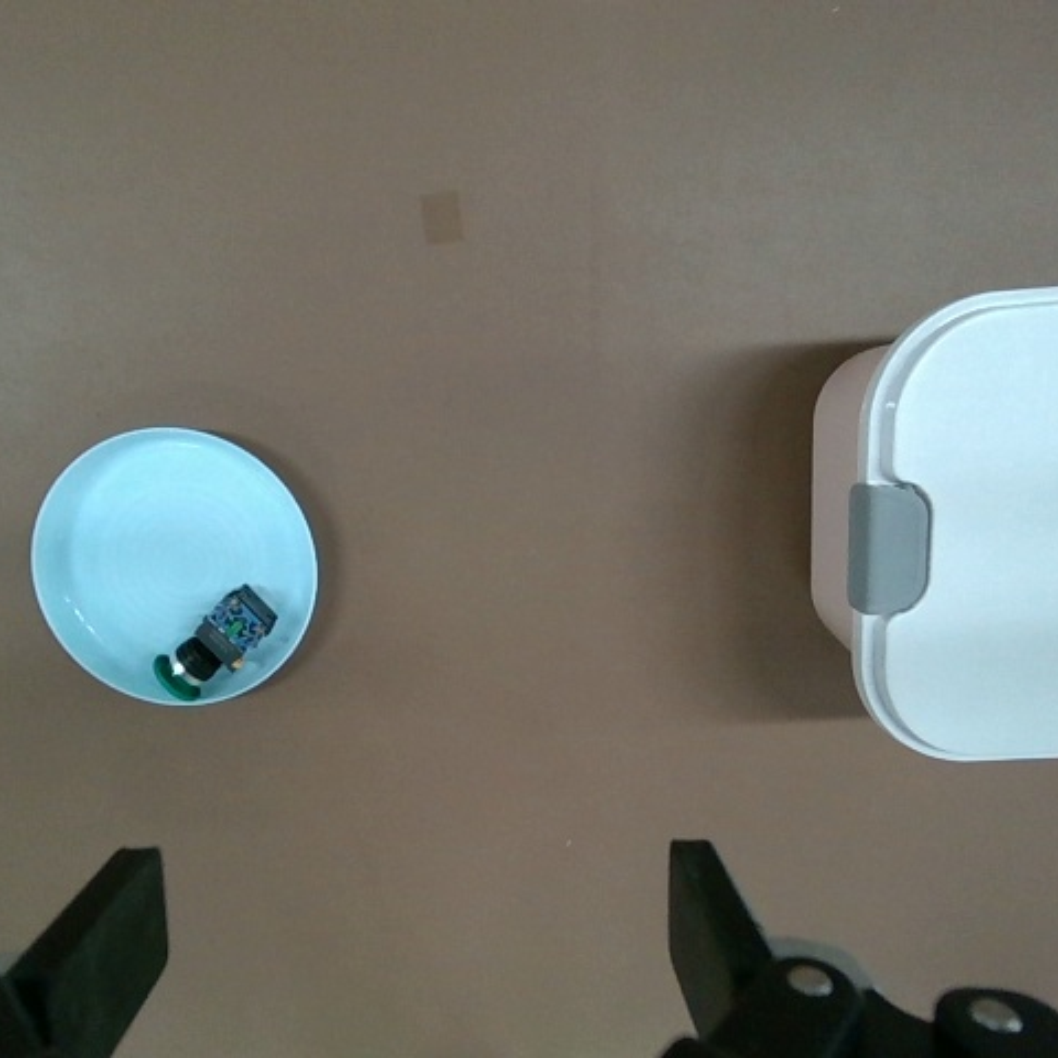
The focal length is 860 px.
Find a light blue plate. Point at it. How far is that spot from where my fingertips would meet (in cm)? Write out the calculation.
Where the fingertips would meet: at (423, 861), depth ≈ 16.4 cm
Light blue plate: at (164, 519), depth ≈ 56.0 cm
Forward = object depth - fingertip depth = 56.0 - 16.4 = 39.6 cm
Right of the fingertips ≈ -19.5 cm
Down from the fingertips ≈ -7.5 cm
Total distance = √(forward² + right² + down²) = √(39.6² + (-19.5)² + (-7.5)²) = 44.8 cm
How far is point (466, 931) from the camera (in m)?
0.62
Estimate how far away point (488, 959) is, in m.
0.63
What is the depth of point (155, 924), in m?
0.14
